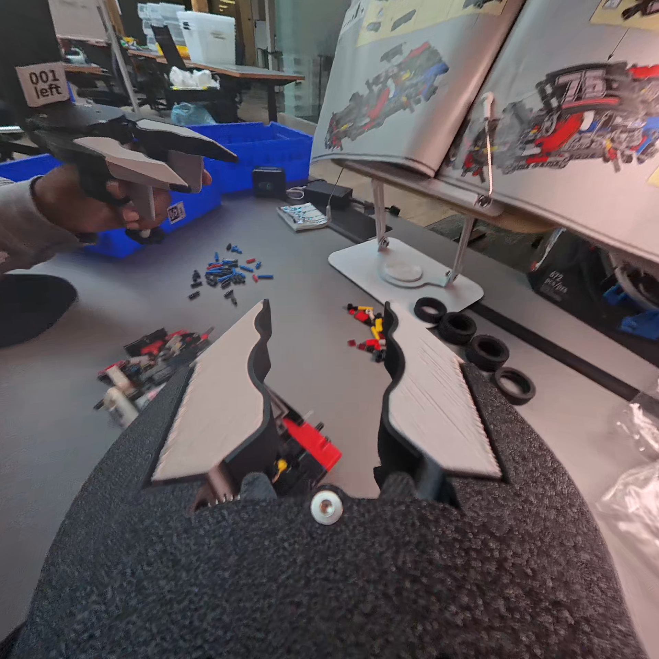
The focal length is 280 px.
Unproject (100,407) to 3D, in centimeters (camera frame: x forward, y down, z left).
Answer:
(26.3, 7.4, 21.8)

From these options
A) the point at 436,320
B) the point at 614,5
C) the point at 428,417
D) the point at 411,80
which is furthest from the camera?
the point at 436,320

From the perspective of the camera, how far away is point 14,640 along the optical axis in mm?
151

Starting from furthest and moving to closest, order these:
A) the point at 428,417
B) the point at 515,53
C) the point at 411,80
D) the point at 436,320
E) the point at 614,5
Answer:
the point at 436,320
the point at 411,80
the point at 515,53
the point at 614,5
the point at 428,417

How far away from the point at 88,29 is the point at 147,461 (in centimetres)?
275.2

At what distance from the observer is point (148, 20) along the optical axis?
4.012 m

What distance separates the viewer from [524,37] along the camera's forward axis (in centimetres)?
23.7

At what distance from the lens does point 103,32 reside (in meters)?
1.668

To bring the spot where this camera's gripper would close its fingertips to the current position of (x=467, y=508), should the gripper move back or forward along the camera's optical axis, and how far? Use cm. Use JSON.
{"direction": "back", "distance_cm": 9.7}

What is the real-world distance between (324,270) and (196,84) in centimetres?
262.2

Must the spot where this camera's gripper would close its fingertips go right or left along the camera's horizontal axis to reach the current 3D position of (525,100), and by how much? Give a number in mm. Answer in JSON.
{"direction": "right", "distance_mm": 171}

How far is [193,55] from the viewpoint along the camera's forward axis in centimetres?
346.1

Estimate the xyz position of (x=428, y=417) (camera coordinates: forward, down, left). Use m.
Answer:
(0.074, 0.024, -0.027)

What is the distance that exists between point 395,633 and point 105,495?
0.193ft

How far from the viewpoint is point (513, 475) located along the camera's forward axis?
0.061m

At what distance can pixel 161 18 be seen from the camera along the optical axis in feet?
12.944

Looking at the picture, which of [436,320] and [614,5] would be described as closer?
[614,5]

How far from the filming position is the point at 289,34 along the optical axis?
4.603m

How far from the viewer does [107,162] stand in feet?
0.710

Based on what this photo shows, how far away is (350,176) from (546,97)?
3.160m

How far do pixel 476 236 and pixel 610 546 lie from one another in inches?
89.85

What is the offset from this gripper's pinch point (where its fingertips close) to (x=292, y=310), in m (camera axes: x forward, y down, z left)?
(0.233, -0.012, 0.051)

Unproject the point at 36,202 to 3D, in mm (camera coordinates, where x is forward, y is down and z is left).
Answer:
(283, -130, 300)

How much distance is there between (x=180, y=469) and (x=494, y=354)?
0.363m

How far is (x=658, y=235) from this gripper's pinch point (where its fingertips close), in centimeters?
27.5

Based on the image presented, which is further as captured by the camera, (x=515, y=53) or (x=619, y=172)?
(x=515, y=53)

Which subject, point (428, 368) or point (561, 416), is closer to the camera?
point (428, 368)
